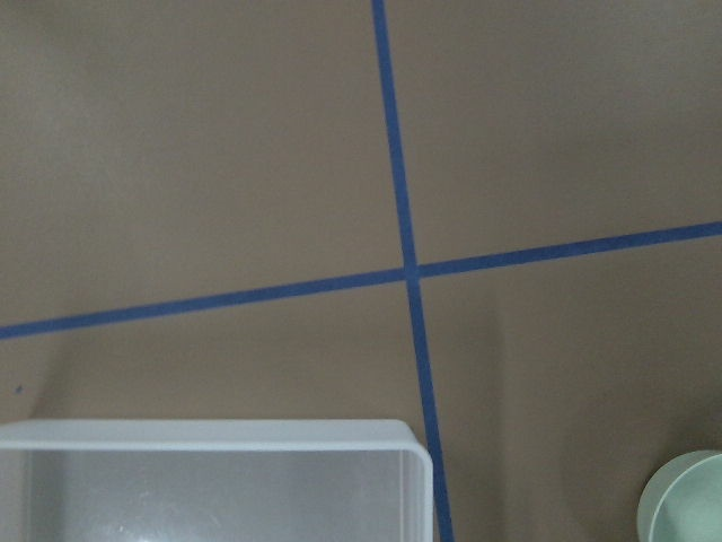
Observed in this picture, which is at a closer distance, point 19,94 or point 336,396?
point 336,396

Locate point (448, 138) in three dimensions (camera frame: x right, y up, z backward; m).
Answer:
(0.071, 0.111, -0.428)

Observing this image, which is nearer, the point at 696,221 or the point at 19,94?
the point at 696,221

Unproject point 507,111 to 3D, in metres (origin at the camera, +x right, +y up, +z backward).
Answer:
(0.118, 0.132, -0.426)

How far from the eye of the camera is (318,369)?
16.45 inches

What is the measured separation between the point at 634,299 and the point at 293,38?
1.146 ft

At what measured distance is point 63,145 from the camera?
0.44m

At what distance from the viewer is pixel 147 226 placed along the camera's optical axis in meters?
0.43

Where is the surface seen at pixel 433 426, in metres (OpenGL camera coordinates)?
(0.055, -0.115, -0.398)

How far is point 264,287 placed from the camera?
41.4 cm

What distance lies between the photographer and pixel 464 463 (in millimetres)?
402

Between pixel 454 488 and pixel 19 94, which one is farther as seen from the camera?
pixel 19 94

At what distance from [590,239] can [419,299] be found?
14.3cm

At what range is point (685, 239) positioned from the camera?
0.41m

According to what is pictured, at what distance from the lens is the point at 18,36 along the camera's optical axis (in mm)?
456

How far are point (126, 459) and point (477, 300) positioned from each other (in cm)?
30.1

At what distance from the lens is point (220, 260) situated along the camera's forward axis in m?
0.42

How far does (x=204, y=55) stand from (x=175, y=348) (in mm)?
247

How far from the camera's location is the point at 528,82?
0.43 meters

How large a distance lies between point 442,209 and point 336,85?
13.7cm

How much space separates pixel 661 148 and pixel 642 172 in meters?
0.03
